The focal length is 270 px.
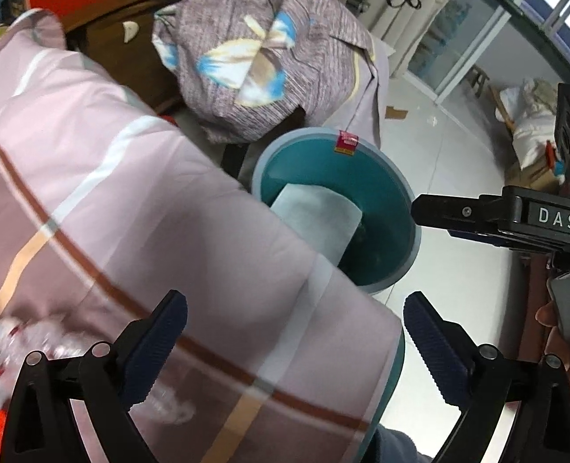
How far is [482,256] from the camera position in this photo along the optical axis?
3.188ft

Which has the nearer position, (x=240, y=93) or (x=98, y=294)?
(x=98, y=294)

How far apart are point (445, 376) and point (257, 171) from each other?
0.912 feet

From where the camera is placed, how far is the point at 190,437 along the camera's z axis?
136 mm

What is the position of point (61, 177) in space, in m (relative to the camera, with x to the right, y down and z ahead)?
(-0.199, -0.045, 0.177)

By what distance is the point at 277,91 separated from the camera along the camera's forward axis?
323 millimetres

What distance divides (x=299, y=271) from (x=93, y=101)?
0.24 meters

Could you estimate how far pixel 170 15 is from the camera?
1.026 feet

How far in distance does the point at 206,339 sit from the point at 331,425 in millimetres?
110

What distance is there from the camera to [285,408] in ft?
0.53

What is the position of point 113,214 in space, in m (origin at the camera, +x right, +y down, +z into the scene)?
(-0.134, -0.012, 0.183)

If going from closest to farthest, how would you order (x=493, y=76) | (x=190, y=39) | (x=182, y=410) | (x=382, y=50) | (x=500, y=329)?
(x=182, y=410) → (x=190, y=39) → (x=382, y=50) → (x=500, y=329) → (x=493, y=76)

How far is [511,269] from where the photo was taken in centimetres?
100.0

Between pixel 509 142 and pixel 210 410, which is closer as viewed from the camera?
pixel 210 410

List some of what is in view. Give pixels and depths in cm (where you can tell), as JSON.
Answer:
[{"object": "teal bin", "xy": [390, 180], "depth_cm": 38.4}, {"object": "pink bedsheet", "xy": [102, 180], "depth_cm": 18.9}, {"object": "white paper sheet", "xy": [315, 216], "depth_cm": 43.4}, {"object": "crumpled clear plastic bottle", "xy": [36, 340]}, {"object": "bundled grey-purple quilt", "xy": [266, 61], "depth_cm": 30.2}]

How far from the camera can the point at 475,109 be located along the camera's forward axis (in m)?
1.65

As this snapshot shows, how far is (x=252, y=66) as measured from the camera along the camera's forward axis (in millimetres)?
310

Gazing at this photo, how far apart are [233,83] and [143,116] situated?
164mm
